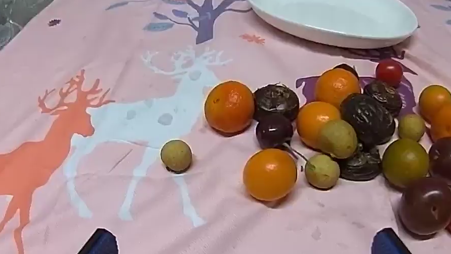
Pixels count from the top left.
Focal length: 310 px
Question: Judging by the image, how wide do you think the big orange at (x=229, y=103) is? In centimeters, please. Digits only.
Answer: 4.0

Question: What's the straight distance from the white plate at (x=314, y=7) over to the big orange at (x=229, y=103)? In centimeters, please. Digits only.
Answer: 29.9

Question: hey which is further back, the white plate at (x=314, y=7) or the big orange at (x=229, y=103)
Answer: white plate

